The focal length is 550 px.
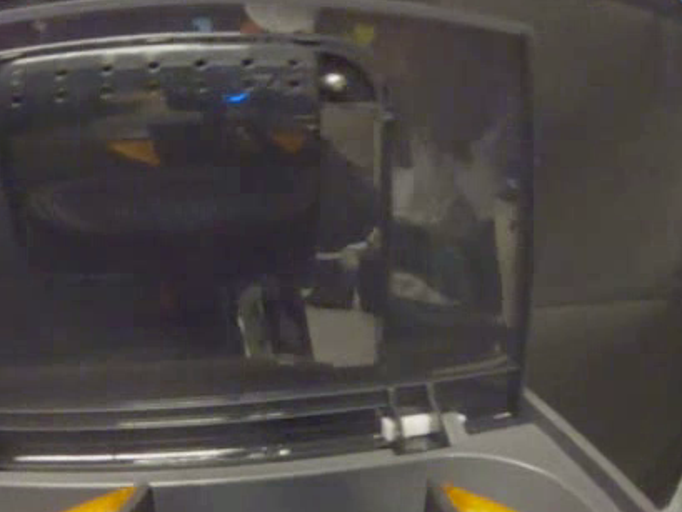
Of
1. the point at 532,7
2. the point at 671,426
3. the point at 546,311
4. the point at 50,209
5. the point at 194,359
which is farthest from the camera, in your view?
the point at 671,426

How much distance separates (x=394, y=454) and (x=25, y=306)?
0.19 m

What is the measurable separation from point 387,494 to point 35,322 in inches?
7.28

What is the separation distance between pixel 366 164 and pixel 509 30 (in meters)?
0.10

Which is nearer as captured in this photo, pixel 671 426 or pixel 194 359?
pixel 194 359

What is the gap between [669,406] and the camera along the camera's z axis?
24.49 inches

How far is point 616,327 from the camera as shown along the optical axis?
541 millimetres

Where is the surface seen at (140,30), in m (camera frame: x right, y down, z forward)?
(-0.076, -0.102, 0.187)

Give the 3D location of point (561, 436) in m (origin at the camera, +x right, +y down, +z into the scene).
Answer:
(0.108, 0.098, 0.236)

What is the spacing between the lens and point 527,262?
256 mm

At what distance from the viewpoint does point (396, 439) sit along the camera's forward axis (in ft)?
0.81

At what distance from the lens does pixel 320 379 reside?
0.820ft

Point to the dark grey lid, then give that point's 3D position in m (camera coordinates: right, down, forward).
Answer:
(167,209), at (-0.070, -0.022, 0.214)

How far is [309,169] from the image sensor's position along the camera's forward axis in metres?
0.22

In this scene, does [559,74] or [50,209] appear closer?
[50,209]

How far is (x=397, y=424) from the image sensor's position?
0.834ft

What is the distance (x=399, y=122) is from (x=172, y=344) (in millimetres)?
148

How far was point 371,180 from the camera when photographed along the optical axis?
9.00 inches
